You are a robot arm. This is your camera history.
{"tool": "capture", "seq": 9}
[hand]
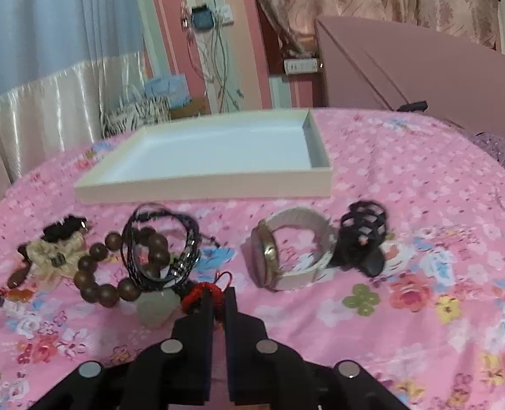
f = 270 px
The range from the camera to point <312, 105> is 115.4 cm.
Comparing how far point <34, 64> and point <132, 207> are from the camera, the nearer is point <132, 207>.
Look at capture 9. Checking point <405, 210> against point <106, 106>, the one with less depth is point <405, 210>.
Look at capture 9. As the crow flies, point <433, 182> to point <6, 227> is 63.1 cm.
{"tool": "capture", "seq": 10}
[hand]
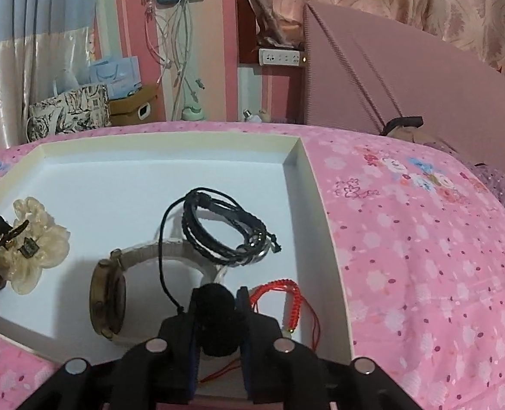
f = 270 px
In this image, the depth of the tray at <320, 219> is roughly 17.5 cm.
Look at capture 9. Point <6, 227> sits 29.7 cm from the camera.
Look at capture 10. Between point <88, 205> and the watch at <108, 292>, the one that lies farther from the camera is point <88, 205>.
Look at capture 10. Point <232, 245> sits 18.9 cm from the camera.
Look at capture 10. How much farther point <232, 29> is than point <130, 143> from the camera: 52.6 cm.
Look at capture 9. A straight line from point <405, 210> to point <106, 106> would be 95.2 cm long.
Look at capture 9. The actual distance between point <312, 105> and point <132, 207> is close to 106.2 cm.
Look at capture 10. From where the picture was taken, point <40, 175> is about 26.1 cm away.
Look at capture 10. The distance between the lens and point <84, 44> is 74.5 cm.
